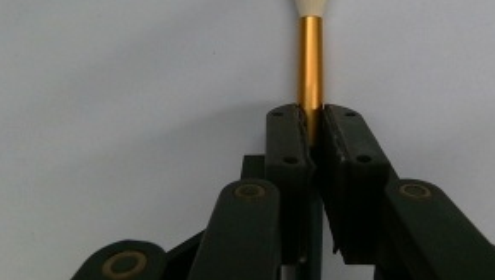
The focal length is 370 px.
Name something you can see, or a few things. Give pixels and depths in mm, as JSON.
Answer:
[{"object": "small brush", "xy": [311, 35], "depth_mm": 103}]

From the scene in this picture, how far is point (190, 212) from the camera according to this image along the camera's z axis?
11.5cm

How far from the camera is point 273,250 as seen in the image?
2.31 inches

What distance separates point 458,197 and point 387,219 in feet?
0.191

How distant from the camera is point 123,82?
11.2 cm

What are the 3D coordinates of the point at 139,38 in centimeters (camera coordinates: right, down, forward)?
(-3.1, -2.9, 11.0)

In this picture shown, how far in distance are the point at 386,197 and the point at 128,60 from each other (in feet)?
0.266

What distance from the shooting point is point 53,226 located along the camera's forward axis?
0.385ft

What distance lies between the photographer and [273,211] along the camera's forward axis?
0.220ft

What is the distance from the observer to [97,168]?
0.376 ft

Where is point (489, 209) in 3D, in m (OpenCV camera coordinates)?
(0.078, 0.022, 0.112)

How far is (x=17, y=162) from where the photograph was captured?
0.379 ft

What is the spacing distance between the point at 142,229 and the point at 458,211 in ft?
0.291

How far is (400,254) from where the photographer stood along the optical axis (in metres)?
0.064
